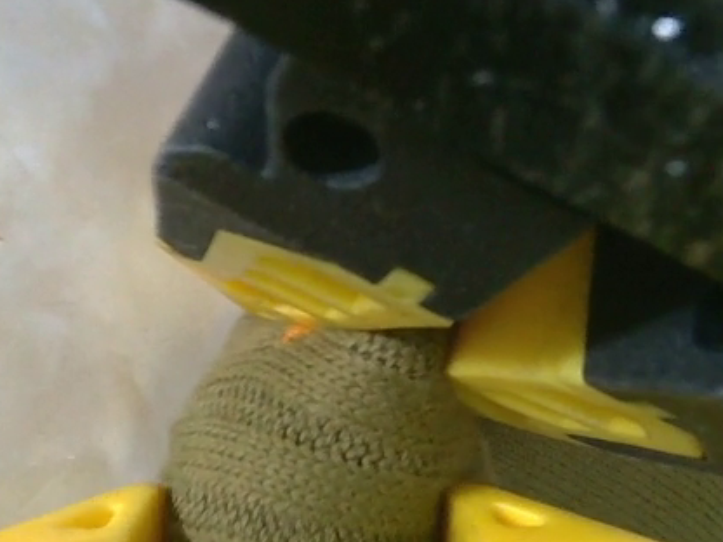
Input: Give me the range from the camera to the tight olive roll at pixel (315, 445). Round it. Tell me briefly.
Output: Around 8 centimeters.
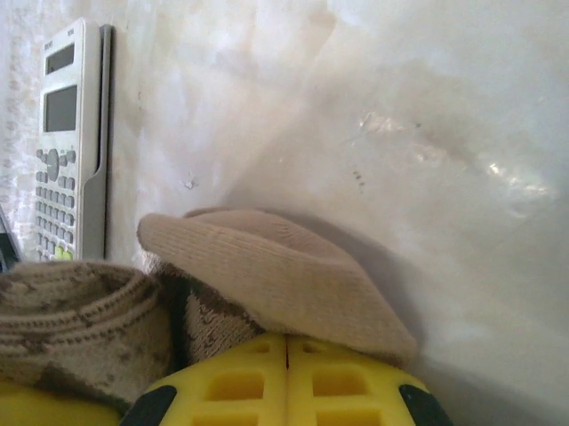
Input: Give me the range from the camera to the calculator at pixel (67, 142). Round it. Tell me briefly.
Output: Around 18 centimeters.
